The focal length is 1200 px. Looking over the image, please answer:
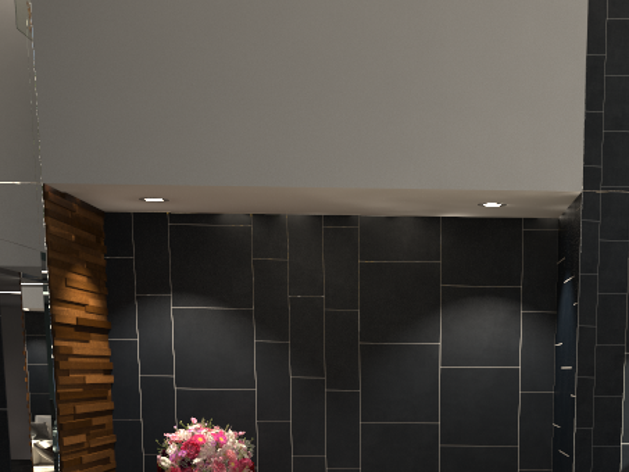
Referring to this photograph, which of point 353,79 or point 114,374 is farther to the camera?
point 114,374

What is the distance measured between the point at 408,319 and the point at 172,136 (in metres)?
2.12

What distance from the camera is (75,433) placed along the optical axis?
8005 mm

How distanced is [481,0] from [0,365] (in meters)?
3.58

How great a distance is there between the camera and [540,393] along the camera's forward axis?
8694 millimetres

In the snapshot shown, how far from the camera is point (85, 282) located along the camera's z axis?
8.49 metres

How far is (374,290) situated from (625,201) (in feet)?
6.83

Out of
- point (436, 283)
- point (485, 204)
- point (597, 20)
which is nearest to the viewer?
point (597, 20)

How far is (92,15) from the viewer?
310 inches

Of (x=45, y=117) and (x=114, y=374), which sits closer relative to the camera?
(x=45, y=117)

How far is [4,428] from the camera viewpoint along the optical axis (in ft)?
25.2

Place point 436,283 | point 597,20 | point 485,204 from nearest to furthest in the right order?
point 597,20 < point 485,204 < point 436,283

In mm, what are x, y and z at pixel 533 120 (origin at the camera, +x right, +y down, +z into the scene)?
(1305, -671, 7598)

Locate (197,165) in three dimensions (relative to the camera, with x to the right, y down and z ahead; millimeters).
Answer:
(-677, -377, 7746)

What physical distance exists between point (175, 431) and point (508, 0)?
12.0ft

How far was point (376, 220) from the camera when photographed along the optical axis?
8.92 m

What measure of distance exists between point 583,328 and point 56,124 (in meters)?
3.34

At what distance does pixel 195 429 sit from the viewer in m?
8.19

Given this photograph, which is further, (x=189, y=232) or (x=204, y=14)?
(x=189, y=232)

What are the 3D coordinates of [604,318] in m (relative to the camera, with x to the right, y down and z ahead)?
(1.76, 0.45, 7.44)

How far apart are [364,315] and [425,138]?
5.48ft

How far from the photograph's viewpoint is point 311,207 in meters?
8.60

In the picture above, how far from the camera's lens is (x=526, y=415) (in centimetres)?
869
